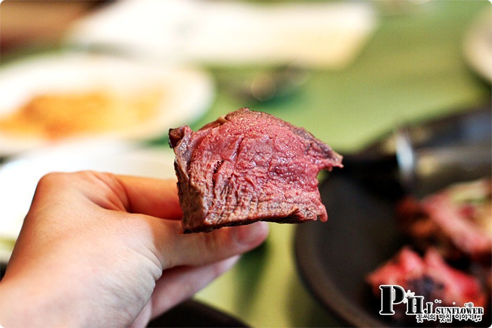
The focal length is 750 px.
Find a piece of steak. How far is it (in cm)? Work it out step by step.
Location: (249, 171)
Opposite edges: (177, 174), (340, 166)
Size in the image = √((340 − 177)² + (174 − 166)²) = 163 px
Real size ≈ 6.0 cm
Distance = focal length × real size / size in the image = 750 × 6.0 / 163 = 27.6 cm
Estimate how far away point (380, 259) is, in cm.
39.3
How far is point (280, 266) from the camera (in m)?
0.389
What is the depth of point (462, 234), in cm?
38.3
